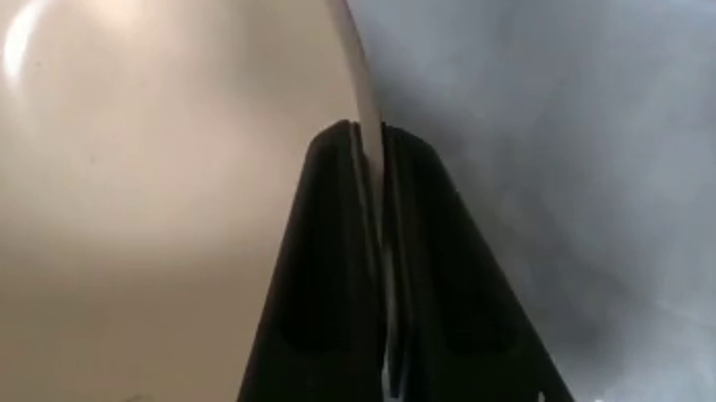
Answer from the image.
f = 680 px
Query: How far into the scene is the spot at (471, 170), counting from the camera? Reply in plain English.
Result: From the viewpoint of this photo, the spot at (471, 170) is 26.2 inches away.
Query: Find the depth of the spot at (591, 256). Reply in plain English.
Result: From the lens, the spot at (591, 256) is about 25.7 inches away.
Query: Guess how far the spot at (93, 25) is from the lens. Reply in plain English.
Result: The distance from the camera to the spot at (93, 25) is 6.7 inches.
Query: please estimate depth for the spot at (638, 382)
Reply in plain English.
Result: The camera sees the spot at (638, 382) at a depth of 25.9 inches.
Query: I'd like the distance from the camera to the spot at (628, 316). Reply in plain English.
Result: The distance between the camera and the spot at (628, 316) comes out to 25.7 inches.
